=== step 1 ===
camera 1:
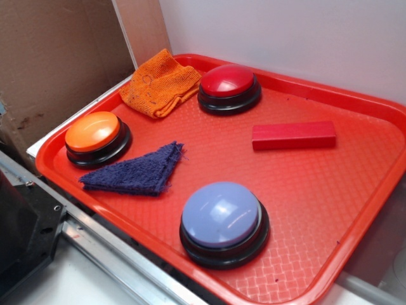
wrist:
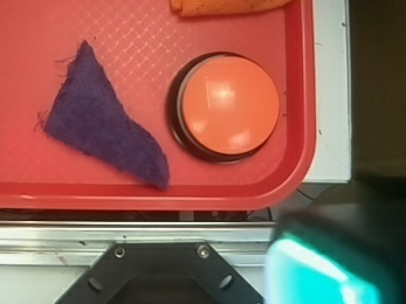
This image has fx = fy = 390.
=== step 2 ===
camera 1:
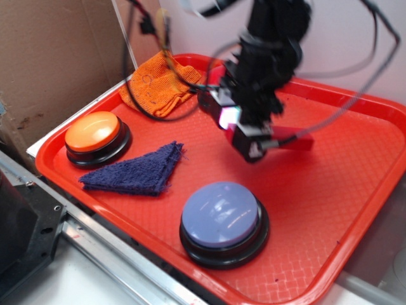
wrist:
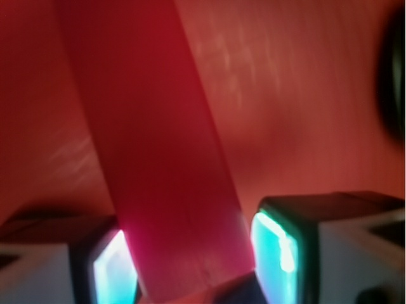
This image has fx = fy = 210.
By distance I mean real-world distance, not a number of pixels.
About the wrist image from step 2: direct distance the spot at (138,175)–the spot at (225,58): 6 cm
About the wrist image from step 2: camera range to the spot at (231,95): 9 cm
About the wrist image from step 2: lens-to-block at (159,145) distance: 7 cm
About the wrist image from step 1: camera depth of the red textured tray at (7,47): 27 cm
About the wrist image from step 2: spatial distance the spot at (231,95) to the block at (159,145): 4 cm
